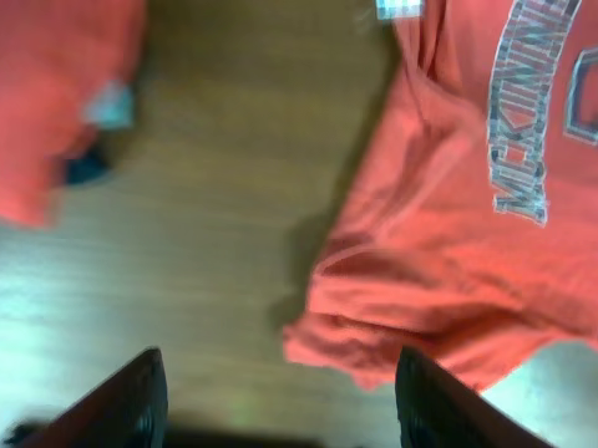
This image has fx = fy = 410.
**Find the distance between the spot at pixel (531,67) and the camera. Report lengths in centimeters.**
Depth: 29.0 cm.

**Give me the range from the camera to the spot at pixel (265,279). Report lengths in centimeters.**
About 32.2 cm from the camera.

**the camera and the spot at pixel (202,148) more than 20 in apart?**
No.

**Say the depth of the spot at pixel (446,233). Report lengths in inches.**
I'd estimate 12.6 in.

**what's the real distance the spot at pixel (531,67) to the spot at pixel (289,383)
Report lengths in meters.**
Somewhere around 0.309 m.

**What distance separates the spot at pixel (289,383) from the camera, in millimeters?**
Somewhere near 350 mm.

